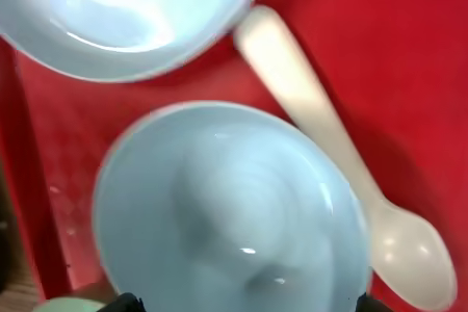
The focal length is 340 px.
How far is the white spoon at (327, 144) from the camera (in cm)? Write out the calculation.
Physical size ≈ 16.1 cm
Endpoints: (240, 25), (447, 307)
Size in the image = sqrt((447 - 240)^2 + (307 - 25)^2) = 350 px
Distance from the camera = focal length * physical size / size in the image = 340 * 16.1 / 350 = 15.6 cm
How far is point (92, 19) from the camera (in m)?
0.170
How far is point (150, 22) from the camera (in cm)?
16.2
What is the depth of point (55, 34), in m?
0.174
